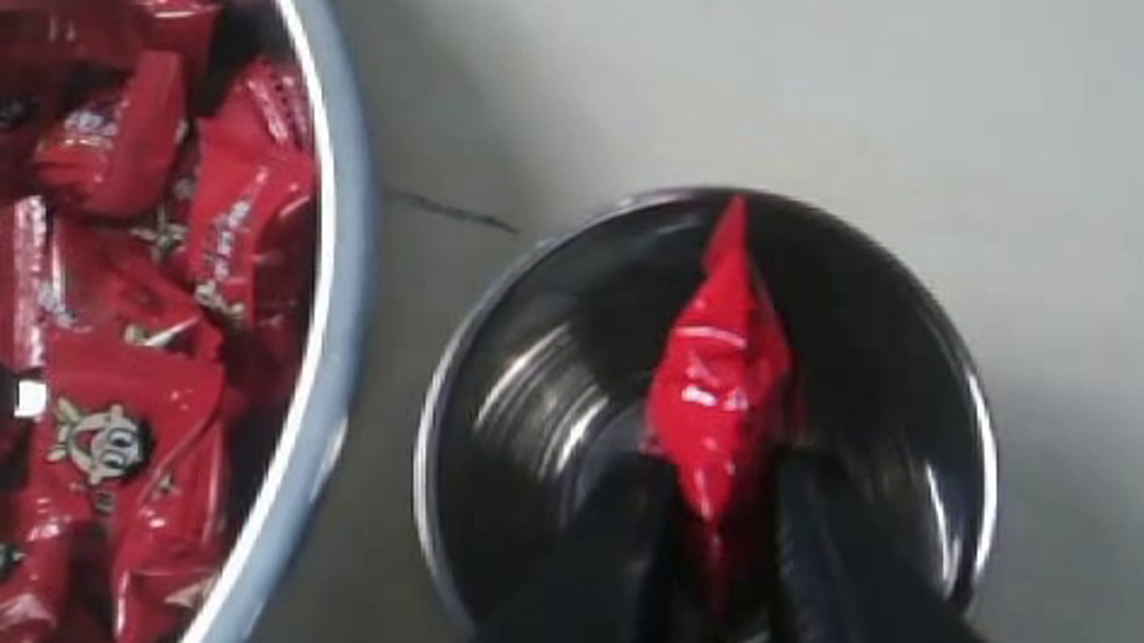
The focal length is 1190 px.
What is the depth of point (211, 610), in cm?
16.5
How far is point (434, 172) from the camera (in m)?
0.23
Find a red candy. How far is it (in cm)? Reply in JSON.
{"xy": [102, 163], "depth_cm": 19.8}
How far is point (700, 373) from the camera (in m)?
0.11
